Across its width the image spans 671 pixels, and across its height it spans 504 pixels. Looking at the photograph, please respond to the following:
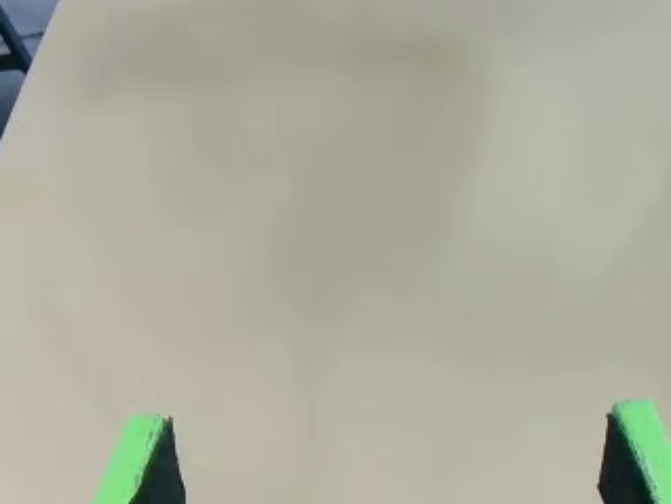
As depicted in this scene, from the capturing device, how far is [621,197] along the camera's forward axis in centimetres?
55.1

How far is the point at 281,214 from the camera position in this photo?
53.7 cm

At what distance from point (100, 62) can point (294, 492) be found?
382mm

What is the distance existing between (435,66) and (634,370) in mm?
289

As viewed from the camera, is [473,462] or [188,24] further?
[188,24]

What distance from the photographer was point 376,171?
21.90 inches

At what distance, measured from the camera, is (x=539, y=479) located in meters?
0.448

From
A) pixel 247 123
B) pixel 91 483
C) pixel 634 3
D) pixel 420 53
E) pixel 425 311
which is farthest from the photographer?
pixel 634 3

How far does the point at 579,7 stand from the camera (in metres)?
0.652

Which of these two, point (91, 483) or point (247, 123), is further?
point (247, 123)

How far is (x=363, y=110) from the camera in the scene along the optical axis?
22.99 inches

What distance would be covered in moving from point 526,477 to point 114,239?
0.318 meters

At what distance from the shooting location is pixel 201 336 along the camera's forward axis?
490 millimetres

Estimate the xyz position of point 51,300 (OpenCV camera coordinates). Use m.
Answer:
(-0.194, 0.034, 0.499)

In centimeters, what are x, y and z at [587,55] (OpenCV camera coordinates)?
(21.7, -16.9, 62.2)

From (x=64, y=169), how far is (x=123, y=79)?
96mm

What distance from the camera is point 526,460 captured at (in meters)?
0.454

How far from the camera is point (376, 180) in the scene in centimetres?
55.2

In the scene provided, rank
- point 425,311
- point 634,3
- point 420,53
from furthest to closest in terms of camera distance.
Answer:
point 634,3 > point 420,53 > point 425,311

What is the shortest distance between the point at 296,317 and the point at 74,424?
0.525 ft

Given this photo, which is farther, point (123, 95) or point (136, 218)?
point (123, 95)

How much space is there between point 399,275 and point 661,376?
0.192 metres

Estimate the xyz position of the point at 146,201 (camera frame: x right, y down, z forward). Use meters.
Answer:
(-0.136, -0.036, 0.539)
